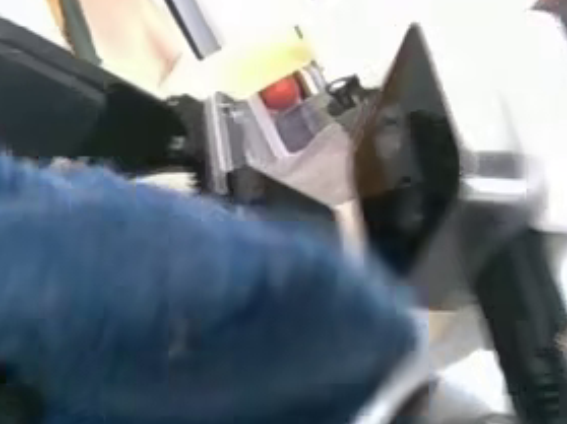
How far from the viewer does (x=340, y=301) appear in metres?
0.088

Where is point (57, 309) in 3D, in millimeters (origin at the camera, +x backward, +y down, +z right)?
(-75, 9, -22)

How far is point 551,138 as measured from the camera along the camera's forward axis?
136 millimetres

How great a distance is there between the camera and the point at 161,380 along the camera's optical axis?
0.087 m

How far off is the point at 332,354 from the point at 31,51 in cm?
10.0

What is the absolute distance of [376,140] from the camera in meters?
0.161

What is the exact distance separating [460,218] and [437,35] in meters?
0.036

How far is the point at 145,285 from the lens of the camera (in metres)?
0.076

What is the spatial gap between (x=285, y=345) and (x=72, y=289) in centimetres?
2.6

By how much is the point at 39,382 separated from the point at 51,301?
13mm

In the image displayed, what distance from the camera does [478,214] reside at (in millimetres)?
131

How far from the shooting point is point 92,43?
0.448 m

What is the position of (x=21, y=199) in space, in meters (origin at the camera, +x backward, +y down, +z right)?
(-0.074, -0.001, -0.024)

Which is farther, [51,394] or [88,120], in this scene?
[88,120]

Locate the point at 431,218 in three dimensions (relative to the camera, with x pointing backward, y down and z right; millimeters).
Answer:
(-138, 1, 25)

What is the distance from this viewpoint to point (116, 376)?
8.5 cm

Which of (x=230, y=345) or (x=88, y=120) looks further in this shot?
(x=88, y=120)

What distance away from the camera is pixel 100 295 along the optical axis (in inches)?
2.98

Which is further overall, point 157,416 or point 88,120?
point 88,120
